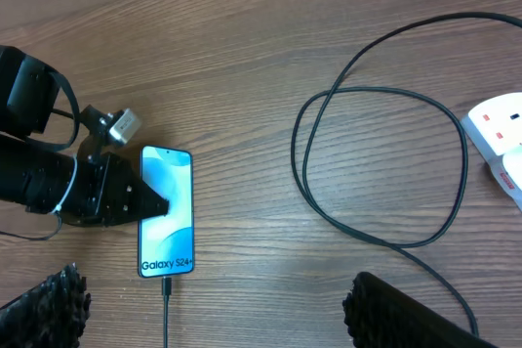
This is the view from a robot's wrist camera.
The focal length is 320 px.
Are my fingertips within 0.22 m of the white adapter @ [500, 123]?
[1] No [2] Yes
=> 1
Are my fingertips within 0.4 m of the phone @ [165, 256]?
[1] Yes [2] No
=> 1
